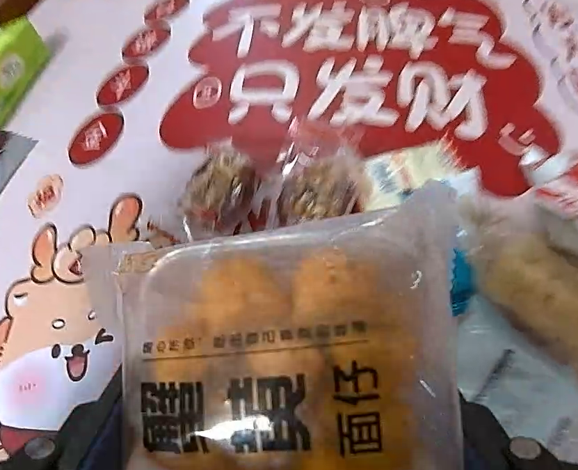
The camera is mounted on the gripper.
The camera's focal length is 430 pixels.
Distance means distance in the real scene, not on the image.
Operator: Length of the straight line joining the point at column 82, row 280 and the point at column 133, row 328?
Robot: 0.200 meters
Operator: How far is the point at column 497, row 13 from where the picture was taken?
Robot: 0.351 meters
Operator: Could you tell me how far apart the point at column 0, row 276 and the point at column 497, row 13 really are?
Robot: 0.516 meters
Operator: Find the depth of the point at column 382, row 292.
Robot: 0.089 meters
Operator: Camera distance of the point at column 82, row 280?
Robot: 0.270 meters
Operator: depth from camera for the point at column 0, row 276
Robot: 0.284 meters
Operator: Say which is nearer to the lens: the point at column 218, row 246 or the point at column 501, row 175.
Robot: the point at column 218, row 246
Operator: Along the viewing direction, how far away is the point at column 133, row 328?
Robot: 0.100 meters
